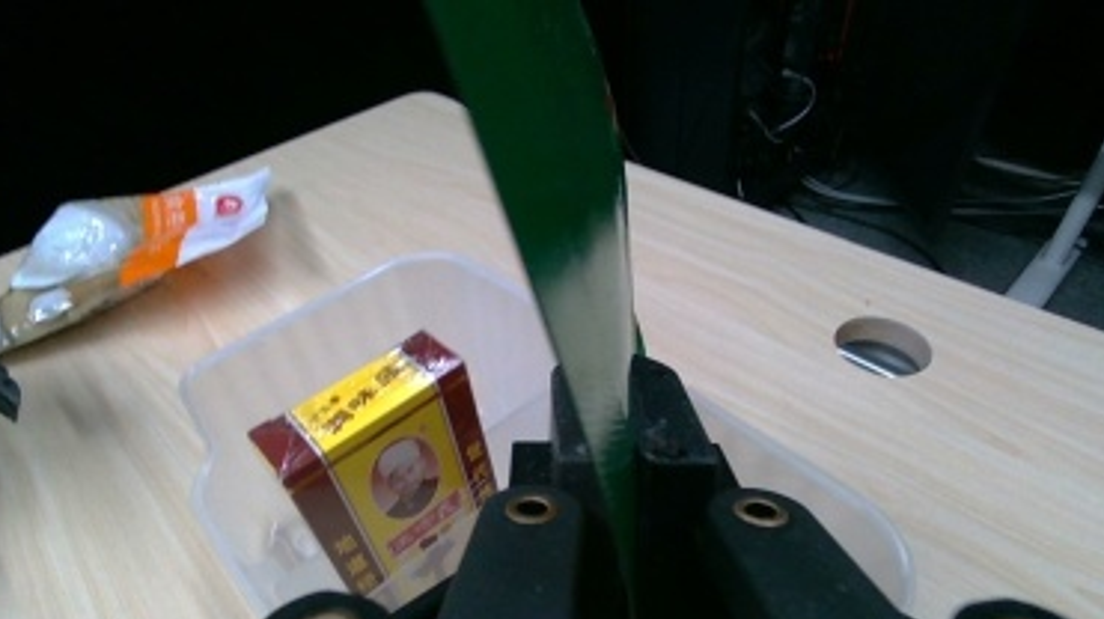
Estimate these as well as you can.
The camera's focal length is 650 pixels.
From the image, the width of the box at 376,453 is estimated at 0.06m.
